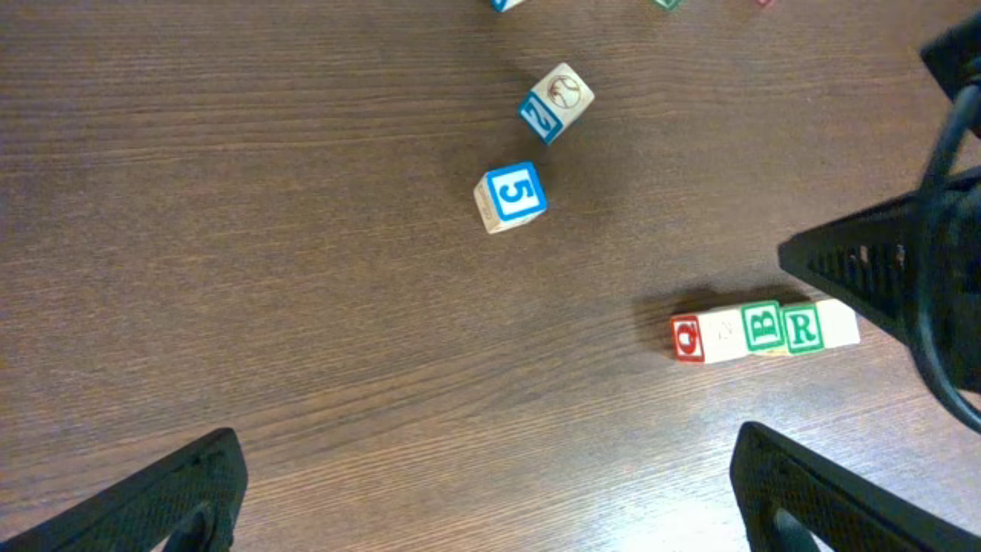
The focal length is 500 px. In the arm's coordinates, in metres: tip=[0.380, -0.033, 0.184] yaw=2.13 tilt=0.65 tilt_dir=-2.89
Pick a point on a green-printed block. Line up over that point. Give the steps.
Green-printed block: pixel (761, 313)
Going straight down, the gripper lands at: (411, 389)
Error right in the picture ≈ 0.211 m
Error up in the picture ≈ 0.046 m
Picture right, in the arm's axes = (cos(yaw), sin(yaw)) = (cos(2.13), sin(2.13)) = (-0.531, 0.848)
Picture up, in the arm's axes = (-sin(yaw), cos(yaw)) = (-0.848, -0.531)
Move = error right * picture right + error up * picture up = 0.211 * (-0.531, 0.848) + 0.046 * (-0.848, -0.531) = (-0.151, 0.155) m
Target = tip + move = (0.380, -0.033) + (-0.151, 0.155) = (0.229, 0.122) m
Length of the move = sqrt((-0.151)^2 + 0.155^2) = 0.216 m
Lined up before moving (within 0.02 m)? 0.216 >= 0.02, so no
